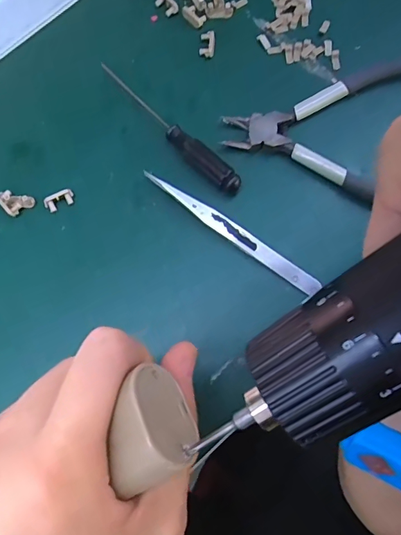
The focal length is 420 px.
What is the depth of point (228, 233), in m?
0.259
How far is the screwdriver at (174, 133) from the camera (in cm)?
27.9
